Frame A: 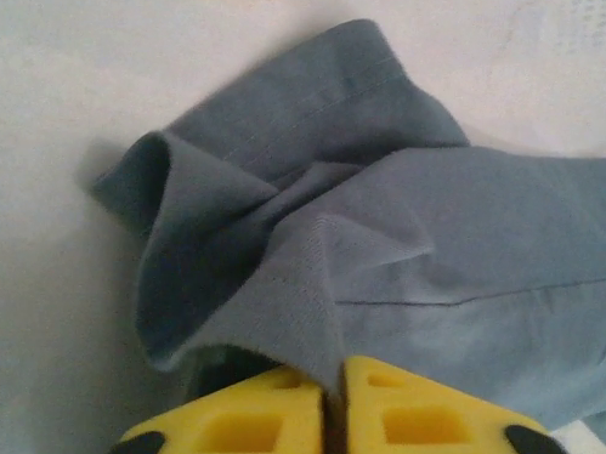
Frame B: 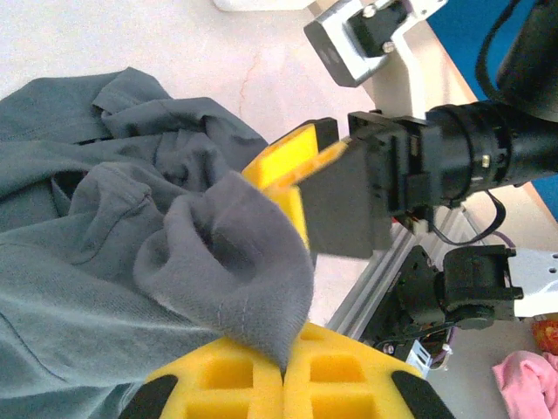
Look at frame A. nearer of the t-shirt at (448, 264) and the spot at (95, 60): spot at (95, 60)
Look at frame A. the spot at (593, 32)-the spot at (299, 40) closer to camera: spot at (299, 40)
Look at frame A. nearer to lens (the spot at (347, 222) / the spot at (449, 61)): spot at (347, 222)
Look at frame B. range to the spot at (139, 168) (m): 0.229
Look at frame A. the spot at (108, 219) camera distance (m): 0.115
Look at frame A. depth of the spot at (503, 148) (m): 0.254
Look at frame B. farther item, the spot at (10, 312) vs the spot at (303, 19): spot at (303, 19)
